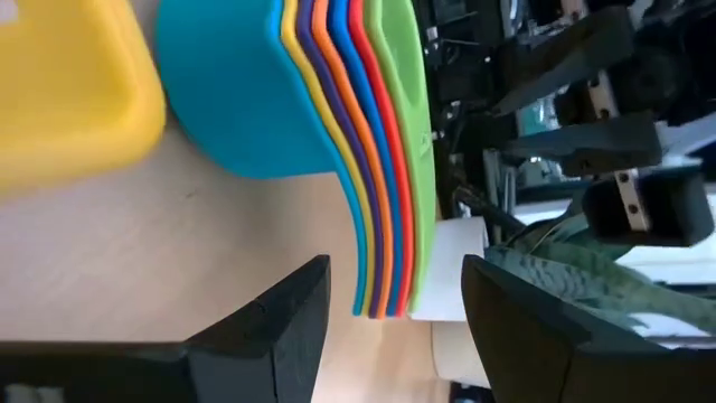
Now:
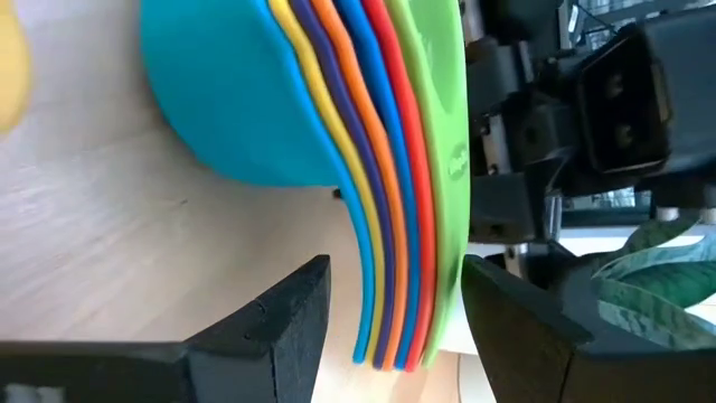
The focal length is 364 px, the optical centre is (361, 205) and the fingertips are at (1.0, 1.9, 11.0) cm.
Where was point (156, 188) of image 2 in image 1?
[167, 183]
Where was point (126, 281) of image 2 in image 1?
[144, 271]
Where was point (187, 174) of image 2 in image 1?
[192, 169]
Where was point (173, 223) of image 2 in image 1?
[184, 215]
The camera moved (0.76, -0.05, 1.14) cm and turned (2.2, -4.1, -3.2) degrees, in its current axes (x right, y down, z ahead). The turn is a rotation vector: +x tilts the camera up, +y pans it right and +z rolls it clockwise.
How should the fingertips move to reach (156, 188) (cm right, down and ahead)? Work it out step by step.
Same point in image 1: (167, 183)
Lens distortion: small
Corrected for the turn = (167, 183) rotated by (-2.2, 4.1, 3.2) degrees = (201, 188)
Parallax in x = 201 - 156 = 45 px
Pixels from centre = 201 - 361 = -160 px
Depth = (focal length × move right - pixels from centre × move ahead) / parallax = (364 × 0.76 - (-160) × 1.14) / 45 = (276.64 - (-182.4)) / 45 = 459.04 / 45 = 10.2 cm
Right of the camera = (x - centre x) × depth / focal length = (156 - 361) × 10.2 / 364 = -5.7 cm
Down from the camera = (y - centre y) × depth / focal length = (188 - 205) × 10.2 / 364 = -0.5 cm
Offset = (right, down, depth) - fingertips = (-5.7, -0.5, 10.2) - (1.0, 1.9, 11.0) = (-6.7, -2.4, -0.8) cm
Between the fingers? no
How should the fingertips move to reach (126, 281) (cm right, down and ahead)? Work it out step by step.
Same point in image 1: (144, 271)
Lens distortion: small
Corrected for the turn = (144, 271) rotated by (-2.2, 4.1, 3.2) degrees = (173, 272)
Parallax in x = 173 - 126 = 47 px
Pixels from centre = 173 - 361 = -188 px
Depth = (focal length × move right - pixels from centre × move ahead) / parallax = (364 × 0.76 - (-188) × 1.14) / 47 = (276.64 - (-214.32)) / 47 = 490.96 / 47 = 10.4 cm
Right of the camera = (x - centre x) × depth / focal length = (126 - 361) × 10.4 / 364 = -6.7 cm
Down from the camera = (y - centre y) × depth / focal length = (281 - 205) × 10.4 / 364 = 2.2 cm
Offset = (right, down, depth) - fingertips = (-6.7, 2.2, 10.4) - (1.0, 1.9, 11.0) = (-7.7, 0.3, -0.6) cm
Between the fingers? no
